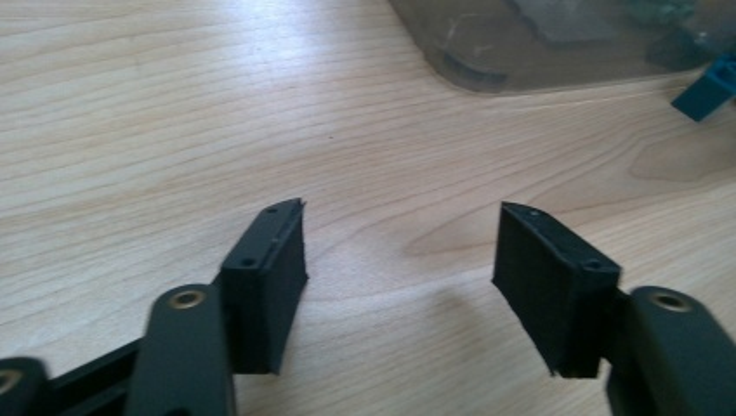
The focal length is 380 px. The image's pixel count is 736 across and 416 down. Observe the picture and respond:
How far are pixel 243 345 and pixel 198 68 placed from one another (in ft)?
0.381

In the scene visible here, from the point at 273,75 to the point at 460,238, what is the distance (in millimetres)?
95

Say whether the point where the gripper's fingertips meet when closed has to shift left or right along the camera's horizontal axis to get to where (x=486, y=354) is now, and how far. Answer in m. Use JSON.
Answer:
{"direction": "right", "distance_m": 0.022}

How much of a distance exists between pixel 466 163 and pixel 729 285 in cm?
10.0

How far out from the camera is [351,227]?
0.119 m

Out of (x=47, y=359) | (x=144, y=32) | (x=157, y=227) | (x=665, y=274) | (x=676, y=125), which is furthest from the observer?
(x=676, y=125)

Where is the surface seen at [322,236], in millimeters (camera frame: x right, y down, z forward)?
(-13, 9, 115)

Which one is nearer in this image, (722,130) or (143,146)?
(143,146)

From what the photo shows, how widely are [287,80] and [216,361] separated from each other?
0.121m

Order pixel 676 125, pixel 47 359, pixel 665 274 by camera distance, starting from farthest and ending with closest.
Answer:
pixel 676 125 > pixel 665 274 > pixel 47 359

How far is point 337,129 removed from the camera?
0.139 m

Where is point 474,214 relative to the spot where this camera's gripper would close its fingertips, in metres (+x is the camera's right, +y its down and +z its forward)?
(0.027, -0.004, 0.018)

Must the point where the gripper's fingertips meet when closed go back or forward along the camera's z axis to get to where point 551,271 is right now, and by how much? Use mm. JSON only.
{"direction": "back", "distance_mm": 41}

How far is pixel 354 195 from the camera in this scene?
12.5 centimetres

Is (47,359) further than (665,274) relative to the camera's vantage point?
No

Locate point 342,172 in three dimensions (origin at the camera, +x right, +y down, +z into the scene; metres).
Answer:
(-0.008, -0.012, 0.129)

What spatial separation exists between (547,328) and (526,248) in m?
0.017

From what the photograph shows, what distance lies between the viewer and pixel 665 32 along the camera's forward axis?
0.724 feet

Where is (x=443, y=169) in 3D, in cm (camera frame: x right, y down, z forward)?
(2.8, -1.4, 13.9)

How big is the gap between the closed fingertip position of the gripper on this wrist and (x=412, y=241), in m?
0.009

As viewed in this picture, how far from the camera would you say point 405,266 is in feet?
0.376

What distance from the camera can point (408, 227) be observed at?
0.122m

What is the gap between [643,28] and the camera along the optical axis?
21.8cm

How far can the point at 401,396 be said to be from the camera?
9.4 centimetres

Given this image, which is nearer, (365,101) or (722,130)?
(365,101)

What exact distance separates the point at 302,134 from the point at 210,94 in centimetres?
3.7

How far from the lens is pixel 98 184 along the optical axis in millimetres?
110
